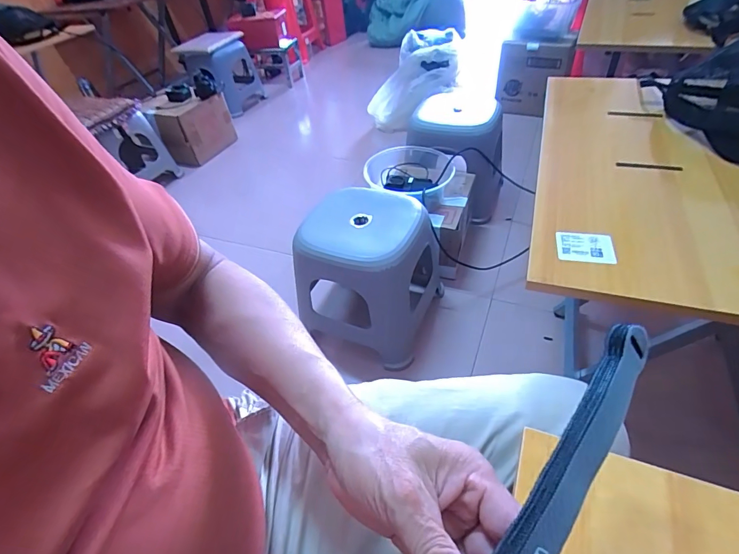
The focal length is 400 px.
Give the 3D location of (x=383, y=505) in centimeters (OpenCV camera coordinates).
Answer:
(0.8, 12.2, 21.6)

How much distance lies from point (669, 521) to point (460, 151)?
1035mm

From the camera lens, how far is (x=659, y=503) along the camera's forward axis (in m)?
0.278

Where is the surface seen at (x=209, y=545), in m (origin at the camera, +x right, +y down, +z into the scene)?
(-0.101, 0.169, 0.256)

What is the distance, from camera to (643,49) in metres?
0.948

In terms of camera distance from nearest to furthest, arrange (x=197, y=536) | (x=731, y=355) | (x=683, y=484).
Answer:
(x=197, y=536) < (x=683, y=484) < (x=731, y=355)

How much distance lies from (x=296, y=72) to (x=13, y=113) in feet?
8.279

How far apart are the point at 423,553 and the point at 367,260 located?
0.631 meters

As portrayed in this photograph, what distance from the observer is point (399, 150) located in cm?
118.0

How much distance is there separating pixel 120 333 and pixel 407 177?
986 millimetres

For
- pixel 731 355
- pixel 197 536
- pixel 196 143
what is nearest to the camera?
pixel 197 536

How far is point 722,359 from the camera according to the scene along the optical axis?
25.54 inches

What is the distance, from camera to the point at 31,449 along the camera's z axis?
19.3 cm

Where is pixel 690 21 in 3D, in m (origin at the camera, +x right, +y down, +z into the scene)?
(0.797, -0.635, 1.000)

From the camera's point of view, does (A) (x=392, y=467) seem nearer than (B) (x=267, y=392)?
Yes

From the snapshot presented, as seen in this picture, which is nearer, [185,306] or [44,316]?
[44,316]

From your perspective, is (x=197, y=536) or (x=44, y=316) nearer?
(x=44, y=316)

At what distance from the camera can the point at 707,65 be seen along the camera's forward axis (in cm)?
62.5

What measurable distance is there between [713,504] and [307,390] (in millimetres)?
287

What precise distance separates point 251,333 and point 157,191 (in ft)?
0.481

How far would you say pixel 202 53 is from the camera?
6.416ft

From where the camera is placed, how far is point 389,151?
1.162m

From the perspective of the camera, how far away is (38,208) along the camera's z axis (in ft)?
0.683
